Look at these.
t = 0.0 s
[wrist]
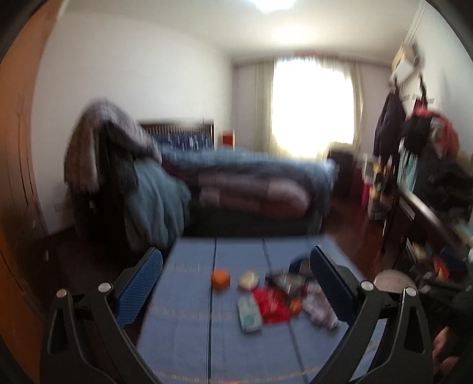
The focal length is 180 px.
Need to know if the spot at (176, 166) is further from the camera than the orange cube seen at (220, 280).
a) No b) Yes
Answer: b) Yes
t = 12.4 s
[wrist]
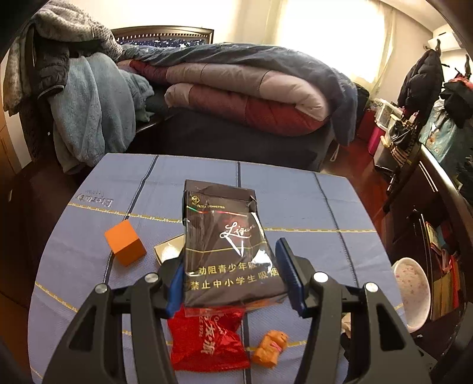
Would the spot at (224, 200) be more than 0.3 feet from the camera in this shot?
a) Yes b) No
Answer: a) Yes
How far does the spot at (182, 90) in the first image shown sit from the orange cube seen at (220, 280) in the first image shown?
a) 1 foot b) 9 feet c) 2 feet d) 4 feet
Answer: b) 9 feet
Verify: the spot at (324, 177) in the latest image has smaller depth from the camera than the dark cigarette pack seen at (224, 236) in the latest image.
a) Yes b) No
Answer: b) No
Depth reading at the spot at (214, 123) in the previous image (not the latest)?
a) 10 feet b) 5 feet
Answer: a) 10 feet
